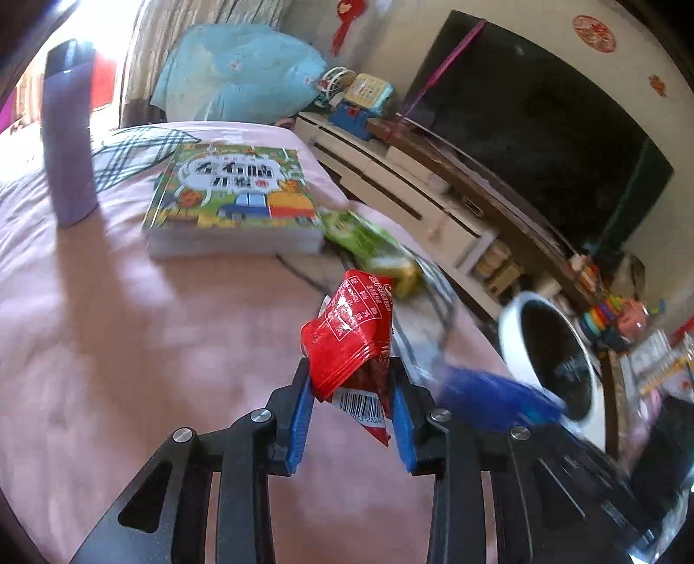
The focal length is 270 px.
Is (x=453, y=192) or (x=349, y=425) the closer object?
(x=349, y=425)

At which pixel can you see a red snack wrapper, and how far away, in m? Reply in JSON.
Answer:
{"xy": [347, 334], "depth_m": 0.102}

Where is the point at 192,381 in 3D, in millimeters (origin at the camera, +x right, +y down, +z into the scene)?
(-93, 48, 131)

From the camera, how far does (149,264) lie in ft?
0.534

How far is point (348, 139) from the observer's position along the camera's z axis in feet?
3.591

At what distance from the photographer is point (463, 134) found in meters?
0.960

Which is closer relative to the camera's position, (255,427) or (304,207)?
(255,427)

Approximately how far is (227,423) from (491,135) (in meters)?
1.269

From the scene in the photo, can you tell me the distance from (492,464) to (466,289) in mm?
1073

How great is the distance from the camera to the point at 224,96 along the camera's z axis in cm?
88.6

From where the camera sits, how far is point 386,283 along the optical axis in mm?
117

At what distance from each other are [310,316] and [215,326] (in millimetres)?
68

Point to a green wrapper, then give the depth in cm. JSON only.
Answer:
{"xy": [369, 243], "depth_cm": 22.7}

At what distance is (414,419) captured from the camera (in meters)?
0.079

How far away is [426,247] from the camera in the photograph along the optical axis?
1.075 metres

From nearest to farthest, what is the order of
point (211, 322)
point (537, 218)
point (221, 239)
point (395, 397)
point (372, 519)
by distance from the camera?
point (395, 397), point (372, 519), point (211, 322), point (221, 239), point (537, 218)

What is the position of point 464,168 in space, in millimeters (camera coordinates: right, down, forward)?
(459, -527, 926)

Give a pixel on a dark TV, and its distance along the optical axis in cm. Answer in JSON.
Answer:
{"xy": [542, 130], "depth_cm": 71.5}

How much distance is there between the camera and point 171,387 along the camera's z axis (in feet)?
0.403

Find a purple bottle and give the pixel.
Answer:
[67,143]

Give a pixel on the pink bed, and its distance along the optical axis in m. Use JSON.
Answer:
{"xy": [130, 347], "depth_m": 0.123}

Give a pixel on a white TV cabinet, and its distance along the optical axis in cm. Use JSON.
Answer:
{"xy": [412, 191], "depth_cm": 101.1}

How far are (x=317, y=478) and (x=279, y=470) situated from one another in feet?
0.251
